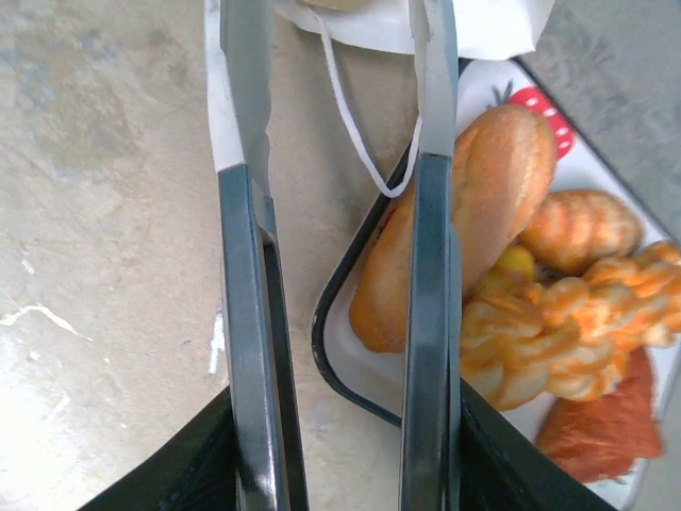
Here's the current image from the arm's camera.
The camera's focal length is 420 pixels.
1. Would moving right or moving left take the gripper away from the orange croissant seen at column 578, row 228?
Left
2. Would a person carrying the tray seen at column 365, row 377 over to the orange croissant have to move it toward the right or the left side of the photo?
Right
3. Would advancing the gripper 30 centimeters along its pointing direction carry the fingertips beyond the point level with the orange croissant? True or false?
True
